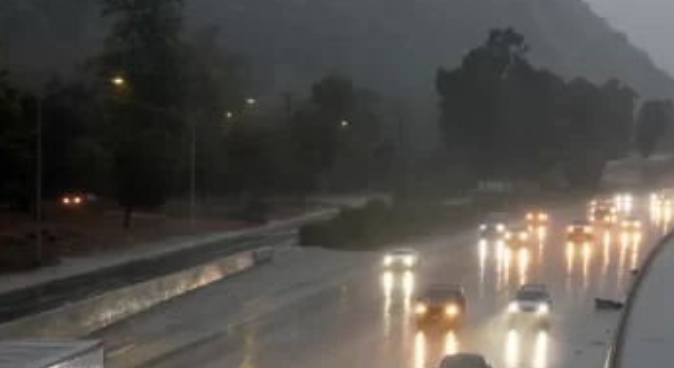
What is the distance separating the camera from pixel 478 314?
191 ft

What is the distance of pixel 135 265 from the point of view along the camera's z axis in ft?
247

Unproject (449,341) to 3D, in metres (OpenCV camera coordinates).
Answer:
(4.10, 5.80, 49.17)

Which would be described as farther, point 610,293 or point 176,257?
point 176,257

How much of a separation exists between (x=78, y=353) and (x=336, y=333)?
2836cm

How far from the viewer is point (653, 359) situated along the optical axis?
148ft

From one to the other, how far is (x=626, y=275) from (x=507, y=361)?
109 feet

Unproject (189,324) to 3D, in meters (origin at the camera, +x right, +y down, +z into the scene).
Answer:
(-5.63, 5.42, 52.60)

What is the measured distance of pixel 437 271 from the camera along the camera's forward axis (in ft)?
254

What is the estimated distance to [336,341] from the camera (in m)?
49.1

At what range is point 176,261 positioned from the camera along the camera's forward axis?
7779cm

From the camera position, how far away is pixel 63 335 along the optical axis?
46.2 metres

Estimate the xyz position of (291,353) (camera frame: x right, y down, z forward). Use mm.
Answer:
(-1545, 5760, 45917)

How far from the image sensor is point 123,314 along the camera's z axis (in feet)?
174

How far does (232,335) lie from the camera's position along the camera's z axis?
166ft

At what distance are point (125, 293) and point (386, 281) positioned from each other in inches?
823

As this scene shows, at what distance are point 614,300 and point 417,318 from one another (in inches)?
504

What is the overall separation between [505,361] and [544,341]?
5.35m

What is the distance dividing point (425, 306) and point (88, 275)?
22077 mm
